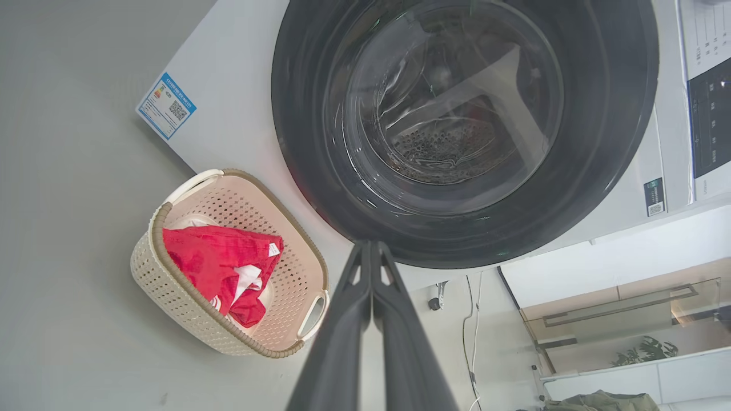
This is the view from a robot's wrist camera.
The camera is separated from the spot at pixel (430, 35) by 351 mm.
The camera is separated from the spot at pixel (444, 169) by 455 mm.
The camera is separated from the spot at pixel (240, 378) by 475 mm.
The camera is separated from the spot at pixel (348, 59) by 364 mm.
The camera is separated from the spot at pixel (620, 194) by 383 mm.
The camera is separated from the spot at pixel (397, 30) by 350 mm.
